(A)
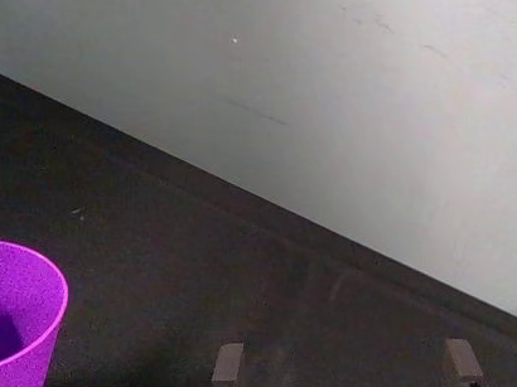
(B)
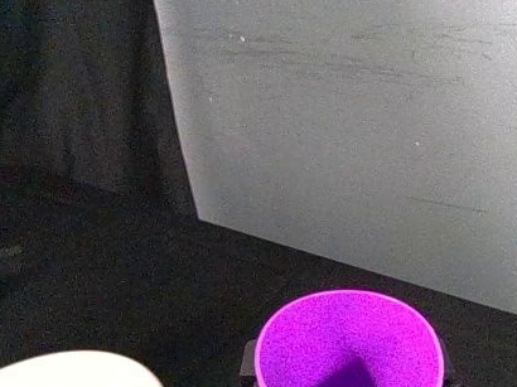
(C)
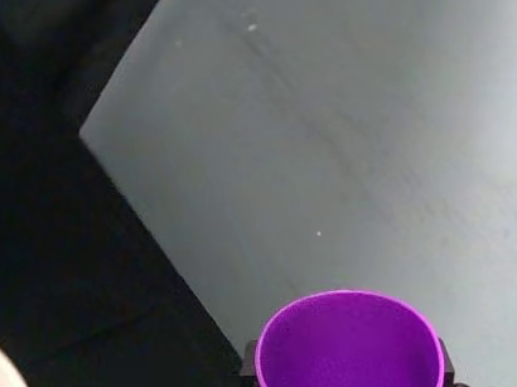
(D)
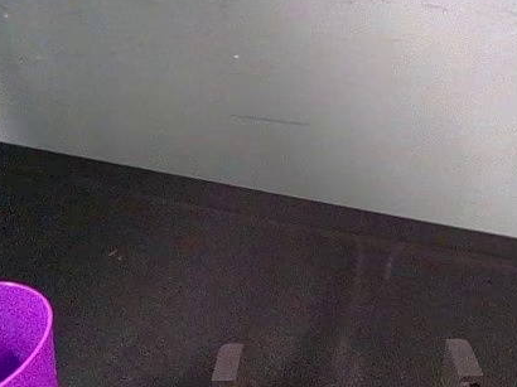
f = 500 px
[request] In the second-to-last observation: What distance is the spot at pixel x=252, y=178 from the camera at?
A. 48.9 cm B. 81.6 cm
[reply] B
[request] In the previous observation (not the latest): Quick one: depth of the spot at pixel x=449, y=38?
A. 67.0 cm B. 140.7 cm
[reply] A
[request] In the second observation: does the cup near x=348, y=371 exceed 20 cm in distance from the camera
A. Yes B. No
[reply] B
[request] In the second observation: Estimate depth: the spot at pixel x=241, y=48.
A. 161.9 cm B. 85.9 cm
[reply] B
